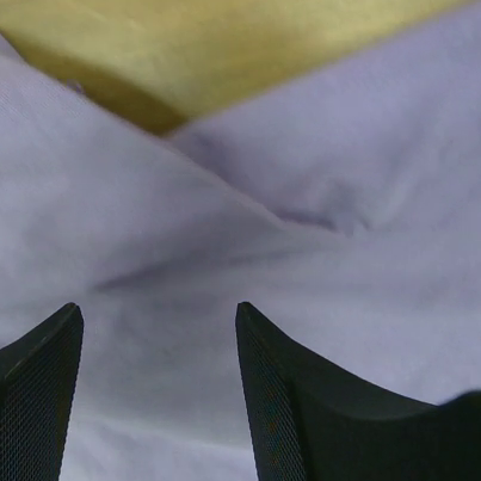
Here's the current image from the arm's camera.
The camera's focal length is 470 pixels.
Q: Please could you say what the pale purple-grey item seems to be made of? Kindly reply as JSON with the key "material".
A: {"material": "fabric"}
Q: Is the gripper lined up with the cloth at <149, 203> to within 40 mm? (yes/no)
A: yes
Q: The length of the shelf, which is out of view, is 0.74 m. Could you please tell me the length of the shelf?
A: 0.74 m
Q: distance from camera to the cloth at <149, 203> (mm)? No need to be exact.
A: 150 mm
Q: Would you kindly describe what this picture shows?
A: A close-up view of pale purple-grey material with folds, lying on a yellowish surface, with two dark gripper fingers at the bottom edge.
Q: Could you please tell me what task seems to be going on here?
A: Handling or folding a cloth
